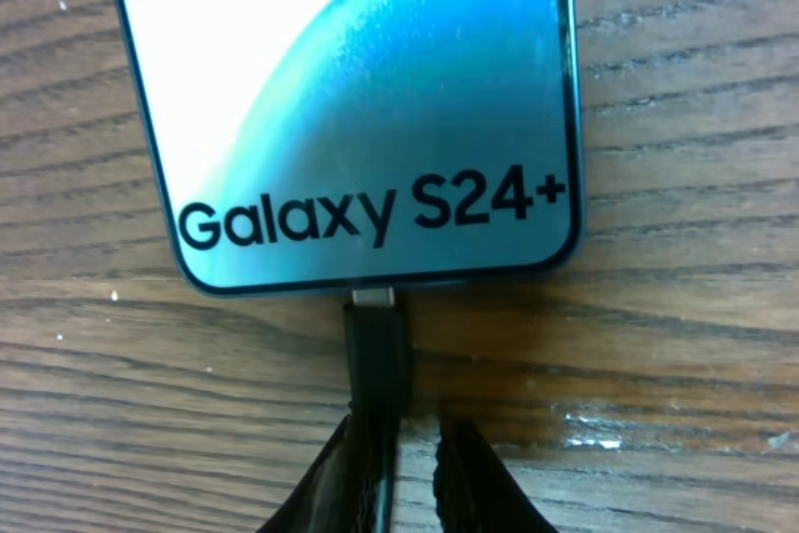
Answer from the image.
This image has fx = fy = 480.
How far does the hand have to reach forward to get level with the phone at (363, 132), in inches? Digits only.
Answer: 0.4
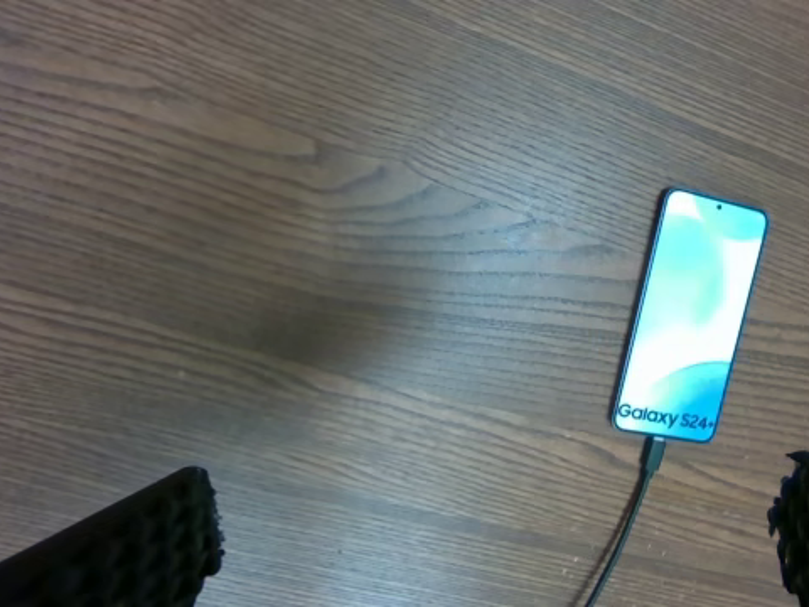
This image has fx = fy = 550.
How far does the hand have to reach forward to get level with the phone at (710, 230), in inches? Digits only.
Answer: 10.1
